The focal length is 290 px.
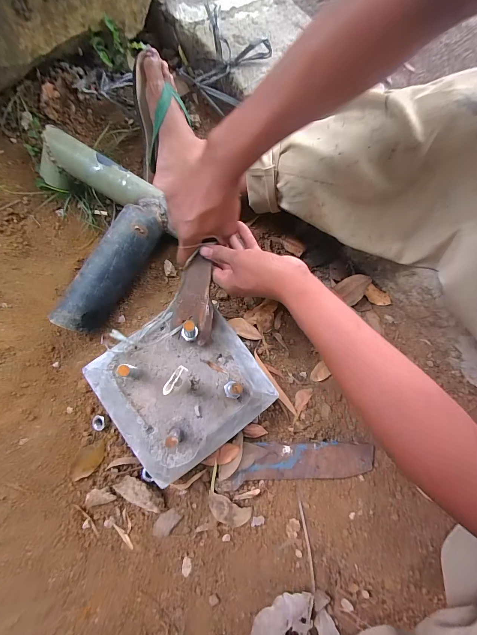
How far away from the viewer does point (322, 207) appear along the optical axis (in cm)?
43.0

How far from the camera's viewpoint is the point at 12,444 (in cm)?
45.8

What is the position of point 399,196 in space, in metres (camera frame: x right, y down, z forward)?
(0.225, -0.169, 0.412)

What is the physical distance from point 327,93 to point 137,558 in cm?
63.5

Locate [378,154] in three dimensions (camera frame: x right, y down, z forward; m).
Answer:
(0.185, -0.216, 0.390)

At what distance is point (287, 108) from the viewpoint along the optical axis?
28.7cm

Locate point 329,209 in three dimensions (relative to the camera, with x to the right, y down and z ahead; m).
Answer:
(0.133, -0.158, 0.431)

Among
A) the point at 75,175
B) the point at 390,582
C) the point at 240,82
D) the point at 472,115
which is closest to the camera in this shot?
the point at 472,115

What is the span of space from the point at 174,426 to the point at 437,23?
1.595 ft

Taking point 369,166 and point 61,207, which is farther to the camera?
point 61,207

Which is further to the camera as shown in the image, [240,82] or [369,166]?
[240,82]

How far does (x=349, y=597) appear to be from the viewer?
41.1 cm

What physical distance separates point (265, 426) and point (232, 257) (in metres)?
0.28

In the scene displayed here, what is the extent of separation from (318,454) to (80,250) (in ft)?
1.77

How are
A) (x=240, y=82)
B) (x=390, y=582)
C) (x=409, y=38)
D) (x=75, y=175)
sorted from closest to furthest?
(x=409, y=38) < (x=390, y=582) < (x=75, y=175) < (x=240, y=82)

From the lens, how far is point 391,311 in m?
0.54

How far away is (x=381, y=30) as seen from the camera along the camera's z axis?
0.807 feet

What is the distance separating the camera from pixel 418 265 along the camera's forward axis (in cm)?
45.8

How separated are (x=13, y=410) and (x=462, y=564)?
0.61m

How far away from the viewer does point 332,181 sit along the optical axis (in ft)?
1.36

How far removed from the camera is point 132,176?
0.48 m

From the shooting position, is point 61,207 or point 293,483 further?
point 61,207

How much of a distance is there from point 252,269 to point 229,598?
459 millimetres
